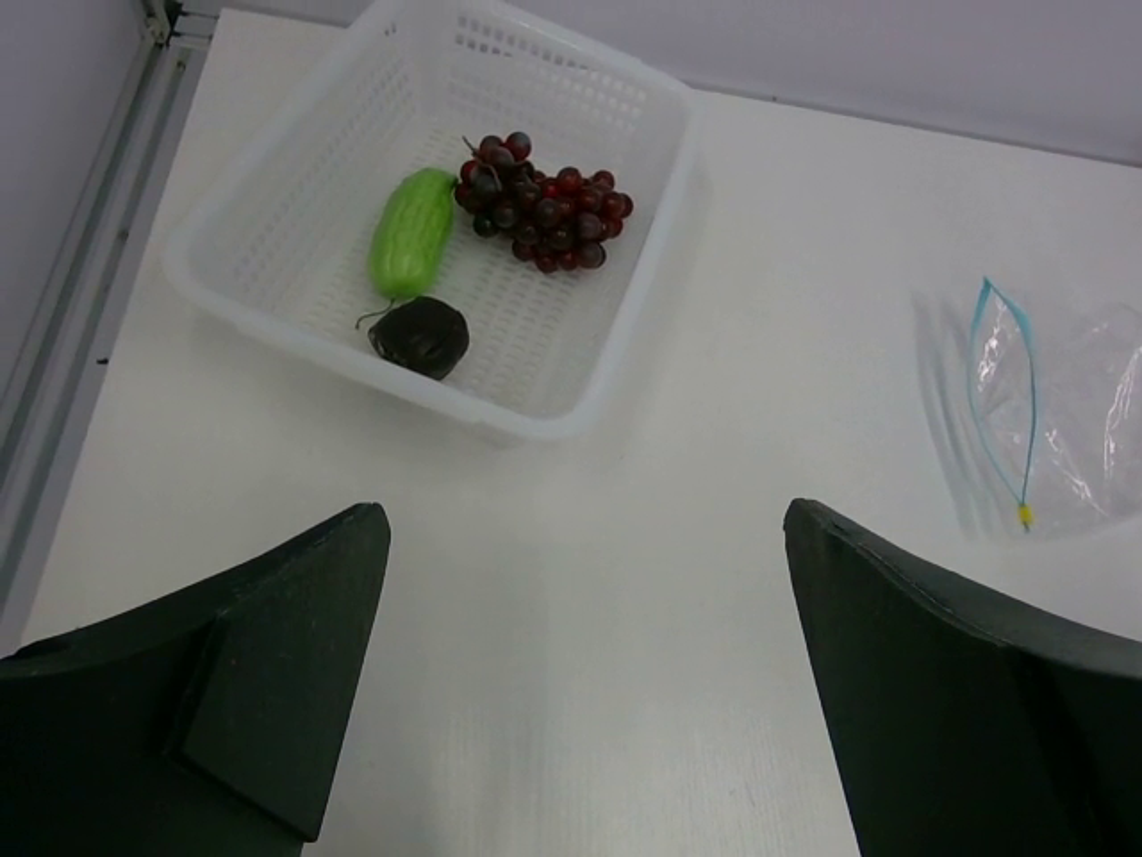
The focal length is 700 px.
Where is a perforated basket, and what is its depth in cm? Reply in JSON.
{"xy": [425, 72], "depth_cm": 59.1}
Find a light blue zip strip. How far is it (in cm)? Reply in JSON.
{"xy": [989, 290], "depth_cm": 65.2}
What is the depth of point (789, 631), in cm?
47.5
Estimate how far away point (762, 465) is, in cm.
53.0
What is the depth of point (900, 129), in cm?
76.4
